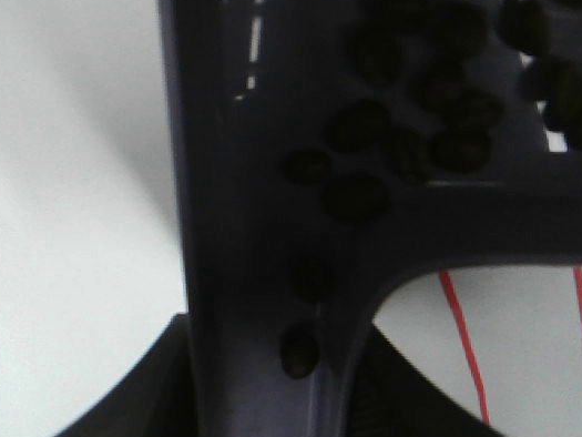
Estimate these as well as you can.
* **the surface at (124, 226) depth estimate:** 14.3 centimetres.
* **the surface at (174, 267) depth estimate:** 14.9 centimetres.
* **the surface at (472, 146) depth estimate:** 10.5 centimetres.
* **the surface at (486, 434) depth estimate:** 7.5 centimetres.
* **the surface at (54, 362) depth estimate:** 17.8 centimetres.
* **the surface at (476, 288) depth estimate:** 14.1 centimetres.
